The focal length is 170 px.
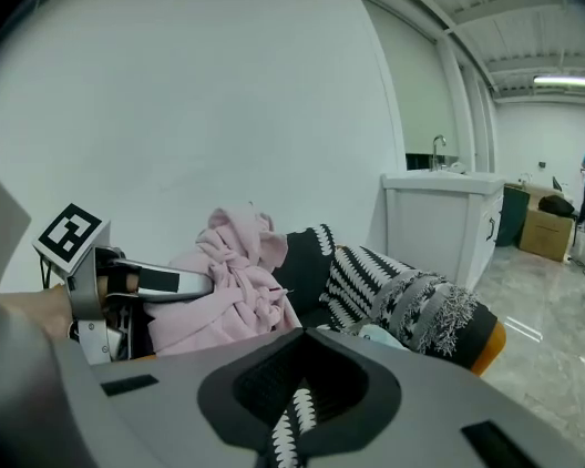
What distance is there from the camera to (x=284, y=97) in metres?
0.55

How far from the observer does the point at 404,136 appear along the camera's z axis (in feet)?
3.10

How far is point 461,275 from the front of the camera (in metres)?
0.48

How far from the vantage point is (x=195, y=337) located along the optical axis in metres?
0.13

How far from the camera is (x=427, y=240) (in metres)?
0.61

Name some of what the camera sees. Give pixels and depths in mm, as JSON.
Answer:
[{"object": "cloth", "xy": [239, 276], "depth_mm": 189}, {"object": "white cabinet", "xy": [444, 227], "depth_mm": 528}]

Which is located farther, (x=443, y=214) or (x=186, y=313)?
(x=443, y=214)

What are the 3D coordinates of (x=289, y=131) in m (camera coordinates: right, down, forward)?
(-0.016, -0.384, 0.582)

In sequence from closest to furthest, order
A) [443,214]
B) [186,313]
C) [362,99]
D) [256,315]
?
[186,313] → [256,315] → [443,214] → [362,99]

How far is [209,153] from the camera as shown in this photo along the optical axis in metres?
0.52

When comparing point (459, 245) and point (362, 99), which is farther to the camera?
point (362, 99)

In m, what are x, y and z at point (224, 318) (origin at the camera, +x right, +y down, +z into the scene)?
(-0.072, 0.086, 0.157)

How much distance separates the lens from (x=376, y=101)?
0.67 meters

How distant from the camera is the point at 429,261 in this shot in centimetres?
62.0

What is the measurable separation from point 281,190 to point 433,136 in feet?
4.93

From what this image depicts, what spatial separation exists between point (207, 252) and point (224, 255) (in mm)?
21

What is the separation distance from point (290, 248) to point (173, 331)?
0.49 m

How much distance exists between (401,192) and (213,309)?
83.8cm
